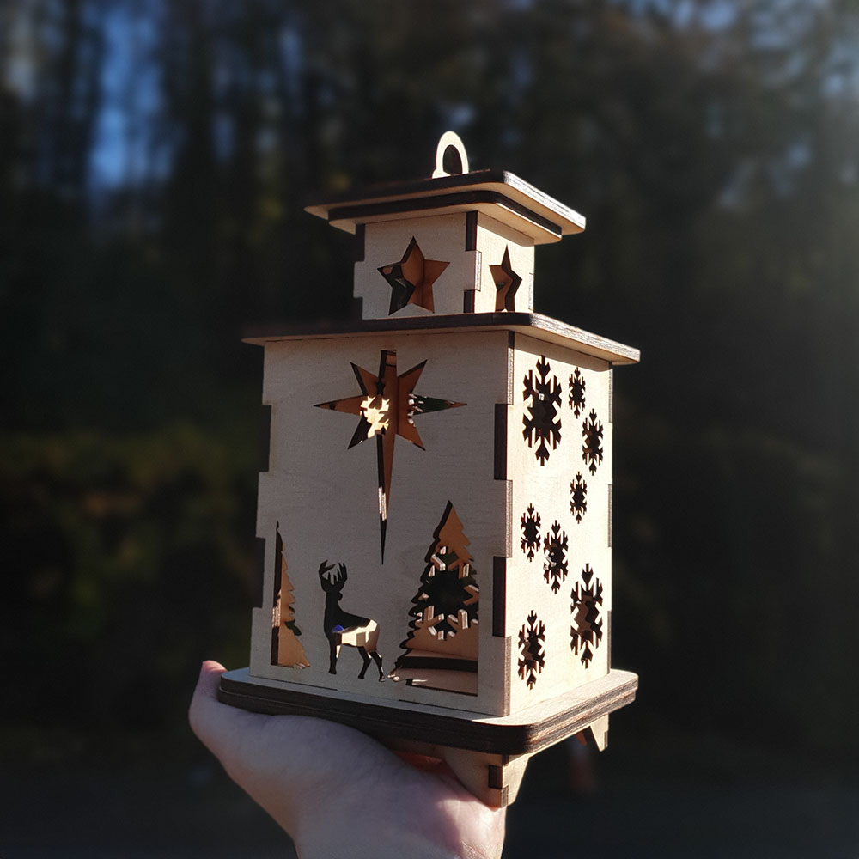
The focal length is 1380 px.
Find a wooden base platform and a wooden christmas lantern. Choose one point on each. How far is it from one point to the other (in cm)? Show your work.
Wooden base platform: pixel (445, 727), depth ≈ 38.6 cm
Wooden christmas lantern: pixel (441, 492), depth ≈ 39.9 cm
Offset across the image ≈ 6.5 cm
Depth offset = 39.9 - 38.6 = 1.3 cm
Straight-line distance = sqrt(offset across the image^2 + depth offset^2) = sqrt(6.5^2 + 1.3^2) = 6.6 cm
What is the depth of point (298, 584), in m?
0.421
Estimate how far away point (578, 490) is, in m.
0.434
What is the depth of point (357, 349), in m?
0.417
